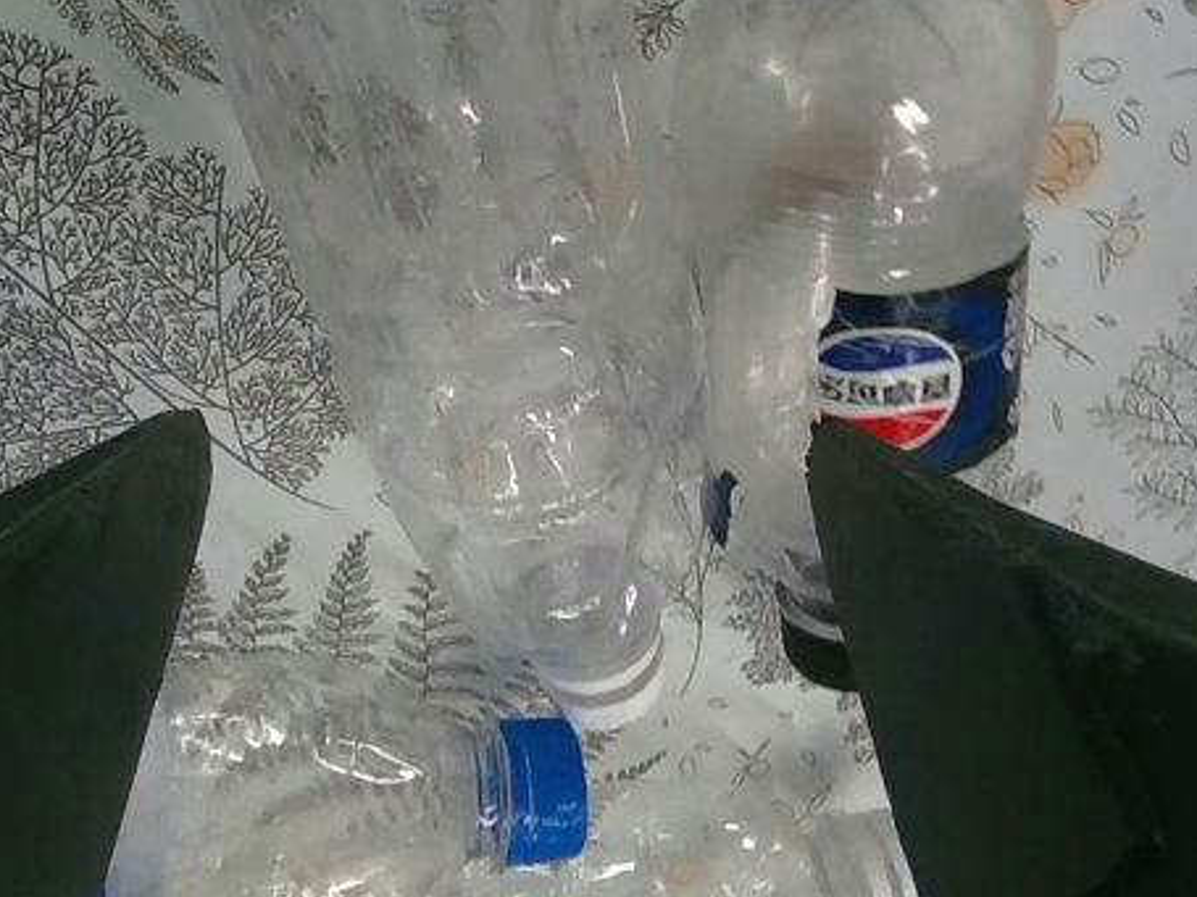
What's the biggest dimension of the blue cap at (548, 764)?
3 cm
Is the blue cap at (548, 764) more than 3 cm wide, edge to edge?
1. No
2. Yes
1
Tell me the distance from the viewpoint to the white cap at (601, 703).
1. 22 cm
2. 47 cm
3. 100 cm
1
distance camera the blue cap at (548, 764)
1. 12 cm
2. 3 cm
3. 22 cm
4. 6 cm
3
